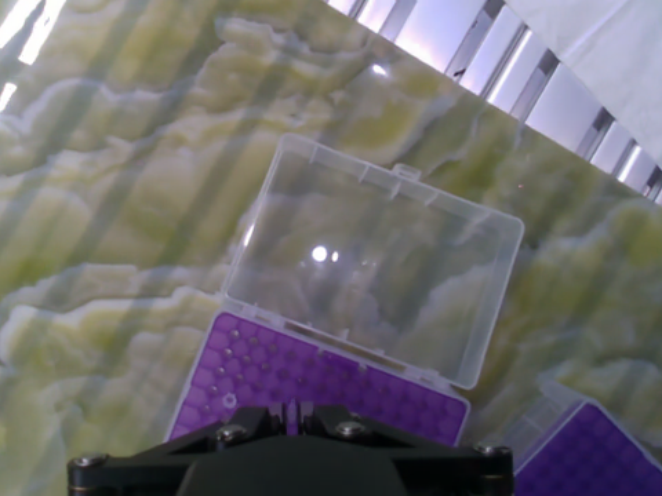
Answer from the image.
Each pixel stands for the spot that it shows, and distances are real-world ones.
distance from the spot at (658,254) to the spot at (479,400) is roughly 12.0 centimeters
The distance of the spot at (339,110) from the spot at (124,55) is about 11.4 centimeters.
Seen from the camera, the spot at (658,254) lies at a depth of 33.3 centimeters.
